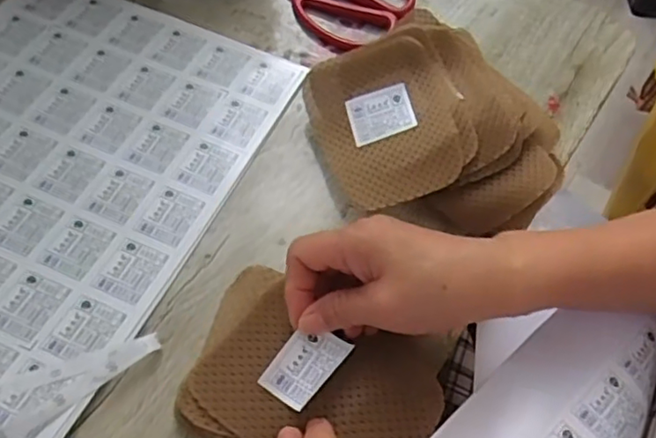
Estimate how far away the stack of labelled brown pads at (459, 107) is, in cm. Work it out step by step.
Opposite edges: (308, 124), (556, 124)
Real size: about 17.8 cm
Apparent size = 556 - 308 = 248 px
Focal length: about 610 px
Depth = focal length * real size / apparent size = 610 * 17.8 / 248 = 43.8 cm
